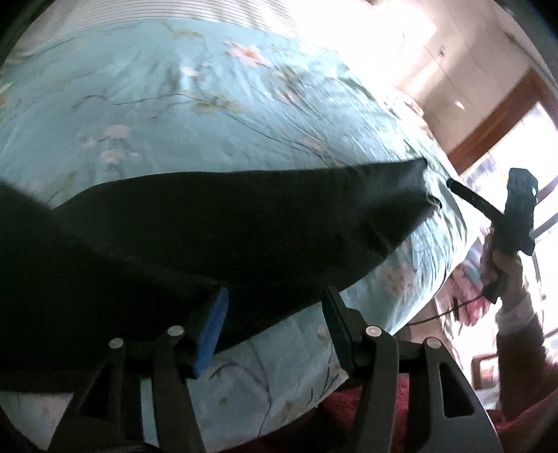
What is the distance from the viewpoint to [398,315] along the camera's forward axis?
18.9 cm

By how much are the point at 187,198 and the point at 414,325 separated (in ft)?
3.86

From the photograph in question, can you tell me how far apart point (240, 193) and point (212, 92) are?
0.18m

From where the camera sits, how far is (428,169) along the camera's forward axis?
0.39 m

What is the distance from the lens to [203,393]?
0.10m

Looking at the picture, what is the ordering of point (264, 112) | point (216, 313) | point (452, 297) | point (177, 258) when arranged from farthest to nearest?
point (452, 297)
point (264, 112)
point (177, 258)
point (216, 313)

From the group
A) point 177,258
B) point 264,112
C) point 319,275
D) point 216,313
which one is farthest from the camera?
point 264,112

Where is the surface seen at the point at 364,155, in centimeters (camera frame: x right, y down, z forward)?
(13.9, -12.0, 29.6)

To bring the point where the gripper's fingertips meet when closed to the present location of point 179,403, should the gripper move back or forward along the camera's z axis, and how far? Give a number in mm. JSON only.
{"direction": "back", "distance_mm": 90}

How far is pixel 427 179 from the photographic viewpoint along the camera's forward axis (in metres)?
0.35

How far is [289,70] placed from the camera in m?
0.36

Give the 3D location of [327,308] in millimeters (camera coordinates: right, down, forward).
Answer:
(27, 39, 103)

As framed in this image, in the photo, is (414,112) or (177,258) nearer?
(177,258)

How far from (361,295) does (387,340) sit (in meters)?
0.12

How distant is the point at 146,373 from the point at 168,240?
0.10 m

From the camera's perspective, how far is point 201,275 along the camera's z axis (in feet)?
0.45

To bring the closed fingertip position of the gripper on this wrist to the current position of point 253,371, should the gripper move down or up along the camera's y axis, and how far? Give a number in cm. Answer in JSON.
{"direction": "down", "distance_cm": 6.1}

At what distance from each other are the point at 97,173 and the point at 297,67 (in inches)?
18.16

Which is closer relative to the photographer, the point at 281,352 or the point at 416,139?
the point at 281,352

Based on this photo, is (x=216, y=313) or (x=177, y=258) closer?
(x=216, y=313)

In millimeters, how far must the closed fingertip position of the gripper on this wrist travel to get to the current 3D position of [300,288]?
32

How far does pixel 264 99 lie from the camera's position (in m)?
0.28

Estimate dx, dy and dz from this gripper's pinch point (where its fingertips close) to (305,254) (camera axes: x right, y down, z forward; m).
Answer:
(0.025, -0.018, 0.040)

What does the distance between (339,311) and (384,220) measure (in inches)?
6.77

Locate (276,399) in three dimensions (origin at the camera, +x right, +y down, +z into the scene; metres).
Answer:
(0.001, 0.118, 0.119)

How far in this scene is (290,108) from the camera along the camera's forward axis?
0.952 feet

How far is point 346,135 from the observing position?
0.30 metres
